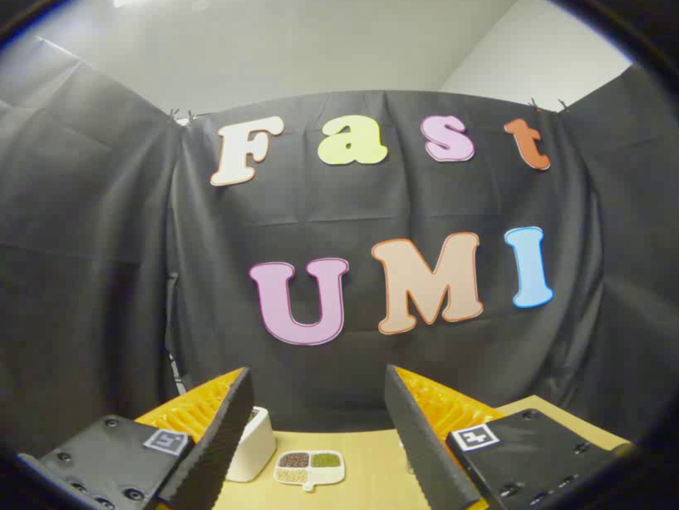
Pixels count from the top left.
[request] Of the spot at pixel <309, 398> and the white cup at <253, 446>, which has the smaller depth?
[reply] the white cup at <253, 446>
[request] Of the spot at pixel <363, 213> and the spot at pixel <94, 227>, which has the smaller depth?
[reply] the spot at pixel <94, 227>
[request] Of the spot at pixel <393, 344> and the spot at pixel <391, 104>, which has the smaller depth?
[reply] the spot at pixel <393, 344>
